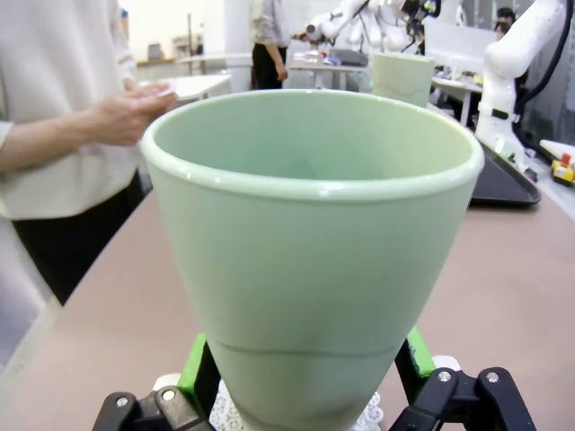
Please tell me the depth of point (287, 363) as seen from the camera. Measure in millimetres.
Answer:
Approximately 77 millimetres
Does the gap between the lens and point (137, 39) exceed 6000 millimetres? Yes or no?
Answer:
No
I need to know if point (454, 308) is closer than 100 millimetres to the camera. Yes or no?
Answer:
No
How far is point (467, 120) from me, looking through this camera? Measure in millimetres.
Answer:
Approximately 2267 millimetres
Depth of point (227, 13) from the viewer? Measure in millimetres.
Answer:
Approximately 3369 millimetres
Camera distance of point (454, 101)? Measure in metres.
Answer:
Approximately 2.355 metres
